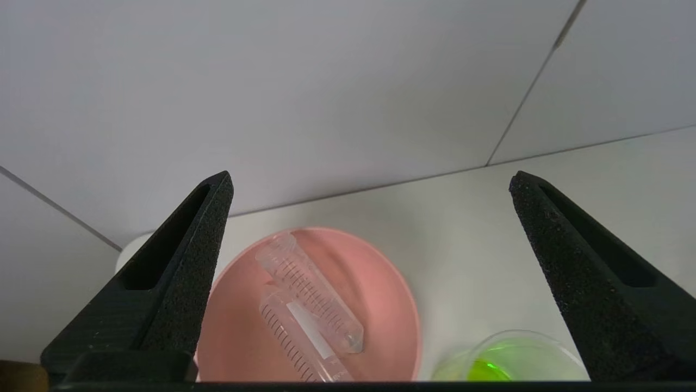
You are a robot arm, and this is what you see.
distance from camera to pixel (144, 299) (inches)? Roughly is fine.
Roughly 3 in.
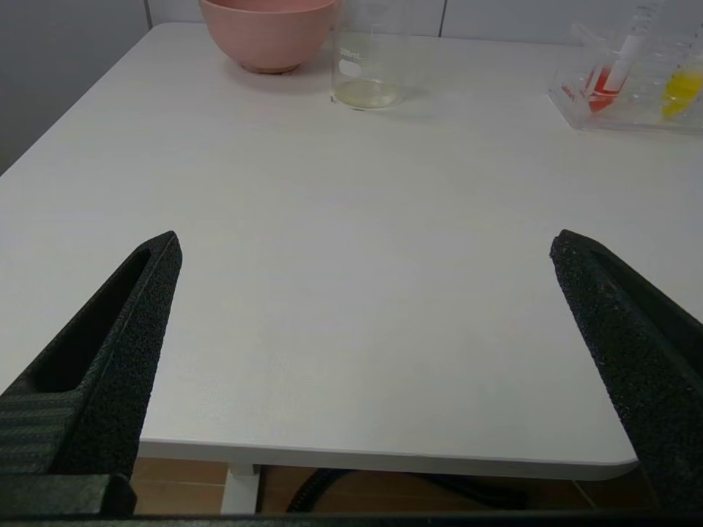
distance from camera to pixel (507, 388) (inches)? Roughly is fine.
Roughly 10 in.
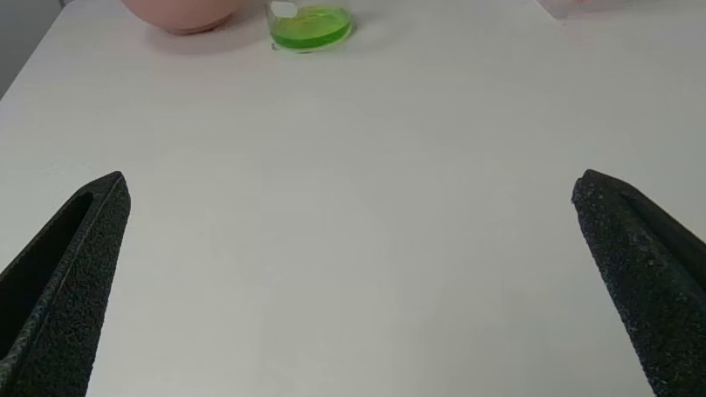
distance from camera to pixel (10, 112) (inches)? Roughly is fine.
Roughly 18 in.
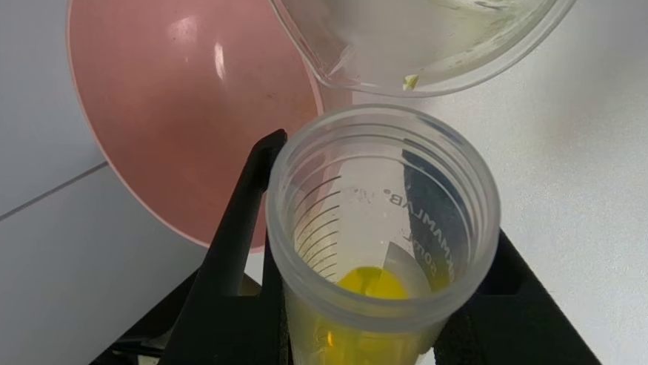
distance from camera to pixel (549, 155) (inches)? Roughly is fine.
Roughly 9 in.
